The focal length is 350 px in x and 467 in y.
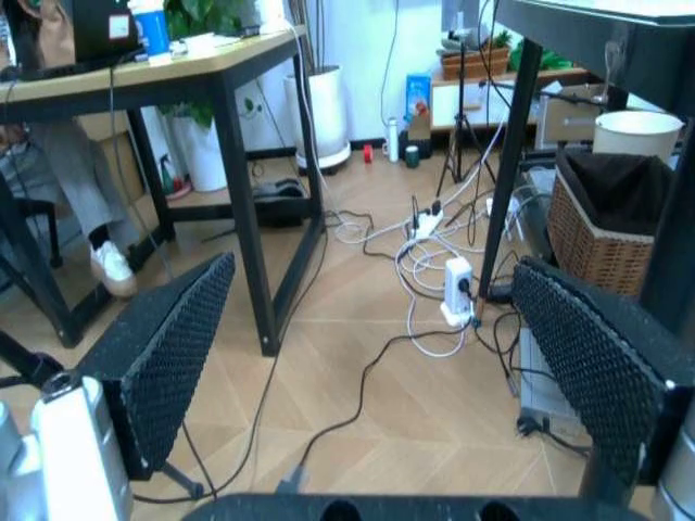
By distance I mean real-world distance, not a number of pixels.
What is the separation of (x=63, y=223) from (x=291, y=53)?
1688 mm

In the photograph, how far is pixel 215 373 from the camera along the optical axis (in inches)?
46.17

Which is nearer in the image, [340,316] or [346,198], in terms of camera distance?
[340,316]

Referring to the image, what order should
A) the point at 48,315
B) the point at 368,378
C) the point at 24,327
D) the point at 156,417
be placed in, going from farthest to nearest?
the point at 24,327 > the point at 48,315 > the point at 368,378 > the point at 156,417

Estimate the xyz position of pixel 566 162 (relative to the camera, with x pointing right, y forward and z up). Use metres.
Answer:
(0.706, 1.123, 0.242)

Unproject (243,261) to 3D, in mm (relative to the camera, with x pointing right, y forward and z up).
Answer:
(-311, 1062, 4)

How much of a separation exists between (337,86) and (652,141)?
1583 millimetres

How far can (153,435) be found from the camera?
82 mm

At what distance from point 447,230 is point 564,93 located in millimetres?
897

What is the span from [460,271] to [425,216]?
22.95 inches

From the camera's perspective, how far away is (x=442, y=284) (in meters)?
1.358

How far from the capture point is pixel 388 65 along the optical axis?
7.898 feet

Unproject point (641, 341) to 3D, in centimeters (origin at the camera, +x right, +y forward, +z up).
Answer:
(6.4, 7.6, -1.3)

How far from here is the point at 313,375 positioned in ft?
3.656

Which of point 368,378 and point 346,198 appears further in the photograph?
point 346,198

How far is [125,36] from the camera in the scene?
1187 millimetres

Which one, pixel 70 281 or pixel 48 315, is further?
pixel 70 281

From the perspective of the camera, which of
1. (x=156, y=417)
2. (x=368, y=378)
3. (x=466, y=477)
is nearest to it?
(x=156, y=417)

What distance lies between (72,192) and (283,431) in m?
1.042

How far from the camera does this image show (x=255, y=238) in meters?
1.049

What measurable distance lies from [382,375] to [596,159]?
35.23 inches

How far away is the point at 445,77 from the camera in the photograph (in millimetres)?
2131

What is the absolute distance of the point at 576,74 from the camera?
6.343 ft
